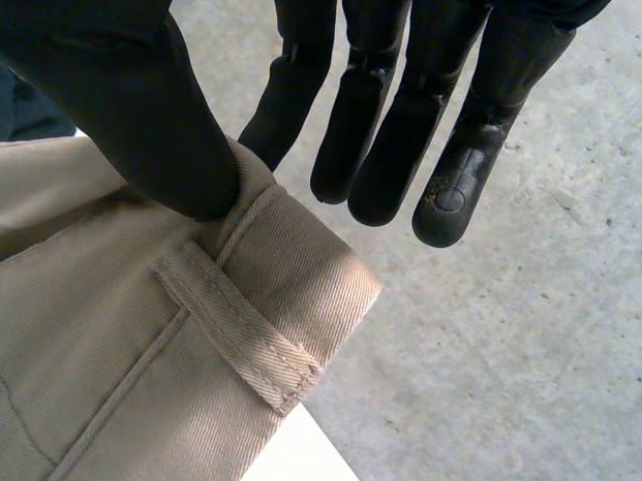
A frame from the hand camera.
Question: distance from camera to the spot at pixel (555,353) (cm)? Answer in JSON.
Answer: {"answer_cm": 65.8}

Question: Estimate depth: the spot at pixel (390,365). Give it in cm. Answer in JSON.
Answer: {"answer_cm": 71.5}

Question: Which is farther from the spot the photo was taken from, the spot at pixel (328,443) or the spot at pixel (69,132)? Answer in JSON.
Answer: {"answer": "spot at pixel (328,443)"}

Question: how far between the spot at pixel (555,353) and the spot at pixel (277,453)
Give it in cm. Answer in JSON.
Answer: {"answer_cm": 46.2}

